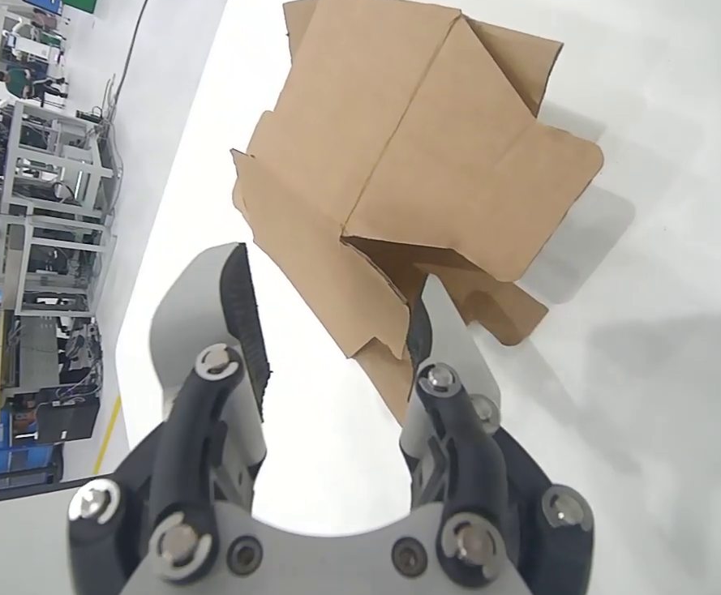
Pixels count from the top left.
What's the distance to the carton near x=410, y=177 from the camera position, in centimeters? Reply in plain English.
The distance from the camera to the carton near x=410, y=177 is 12.3cm.
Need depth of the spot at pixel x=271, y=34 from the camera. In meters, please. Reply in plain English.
The depth of the spot at pixel x=271, y=34 is 0.284m.
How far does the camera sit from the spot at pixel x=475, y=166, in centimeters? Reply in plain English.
Looking through the camera, the spot at pixel x=475, y=166 is about 11.0cm away.
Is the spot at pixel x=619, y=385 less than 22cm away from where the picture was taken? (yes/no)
Yes
